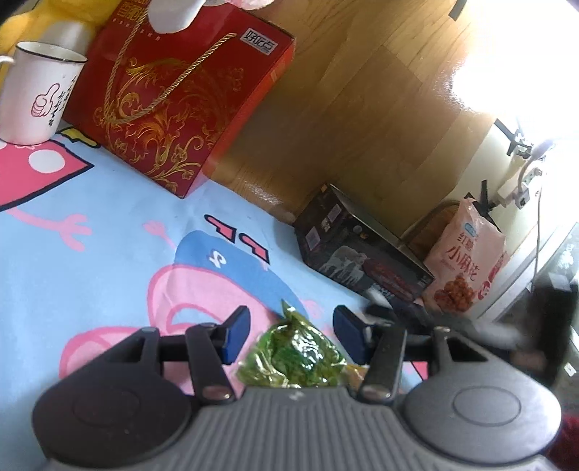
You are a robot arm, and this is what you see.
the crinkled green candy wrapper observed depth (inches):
6.9
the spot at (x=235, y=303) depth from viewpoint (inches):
7.5
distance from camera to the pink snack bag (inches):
17.6
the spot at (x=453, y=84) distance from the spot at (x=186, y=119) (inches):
16.3
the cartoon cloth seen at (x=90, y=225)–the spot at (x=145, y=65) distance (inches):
6.7
